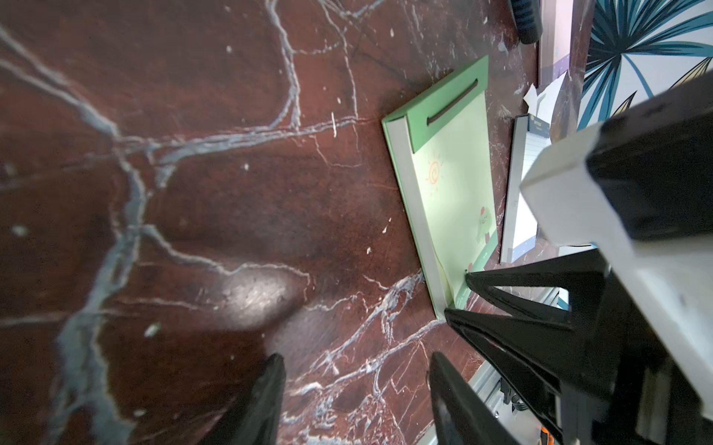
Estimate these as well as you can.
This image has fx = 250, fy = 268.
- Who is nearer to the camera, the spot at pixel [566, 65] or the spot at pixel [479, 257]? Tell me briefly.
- The closer one is the spot at pixel [479, 257].
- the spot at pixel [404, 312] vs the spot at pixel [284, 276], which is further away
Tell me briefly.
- The spot at pixel [404, 312] is the more distant one.
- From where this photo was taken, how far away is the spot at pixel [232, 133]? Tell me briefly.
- Maybe 8.1 cm.
